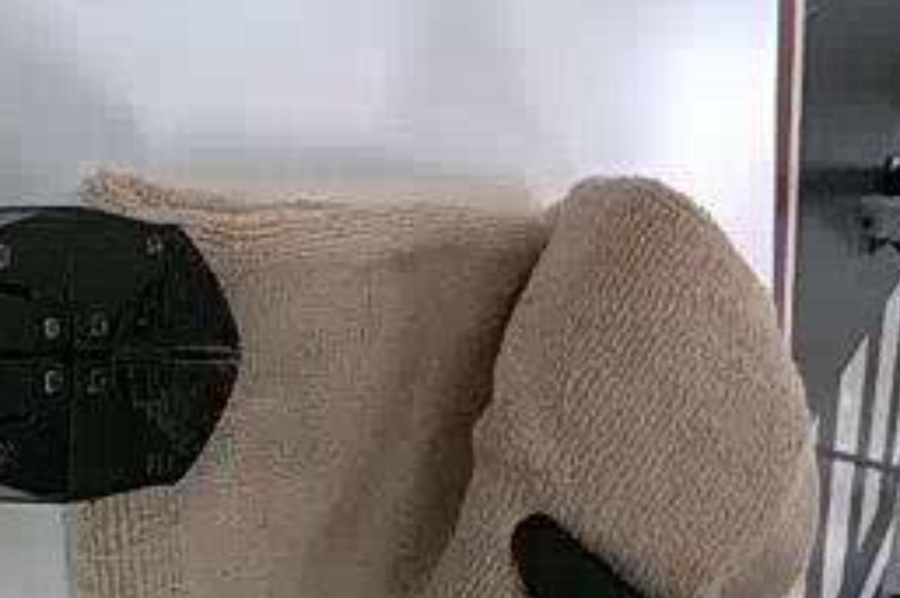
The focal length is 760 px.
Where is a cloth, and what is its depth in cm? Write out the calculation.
Position in the image: (639, 435)
Opposite edges: (478, 465), (795, 575)
Size in pixels = √((795 - 478)² + (575 - 465)²) = 336 px
Actual size ≈ 8.5 cm
Distance from the camera = focal length × actual size / size in pixels = 760 × 8.5 / 336 = 19.2 cm
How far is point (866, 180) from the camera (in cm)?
401.6
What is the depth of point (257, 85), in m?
0.195
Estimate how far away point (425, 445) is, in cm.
24.6
